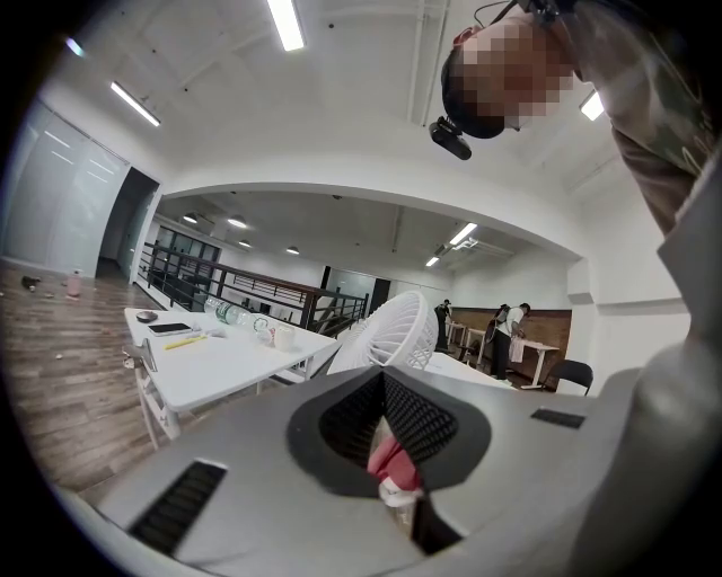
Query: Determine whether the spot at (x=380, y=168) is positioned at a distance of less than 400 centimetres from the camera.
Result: yes
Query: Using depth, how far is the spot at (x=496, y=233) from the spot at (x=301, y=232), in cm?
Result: 585.3 centimetres
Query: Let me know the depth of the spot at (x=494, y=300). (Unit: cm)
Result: 387.8 centimetres
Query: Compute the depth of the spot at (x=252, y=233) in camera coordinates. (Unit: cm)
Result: 538.5 centimetres
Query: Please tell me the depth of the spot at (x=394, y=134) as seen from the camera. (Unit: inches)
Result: 69.3 inches
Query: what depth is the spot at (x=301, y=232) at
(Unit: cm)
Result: 539.7 centimetres
